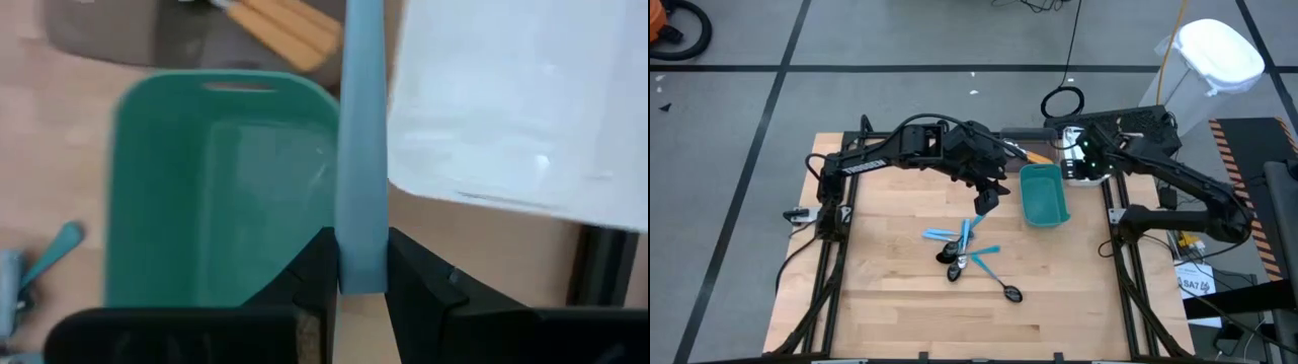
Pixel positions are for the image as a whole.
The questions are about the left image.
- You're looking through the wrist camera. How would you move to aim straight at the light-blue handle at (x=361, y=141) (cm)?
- right: 0.0 cm, up: 3.4 cm
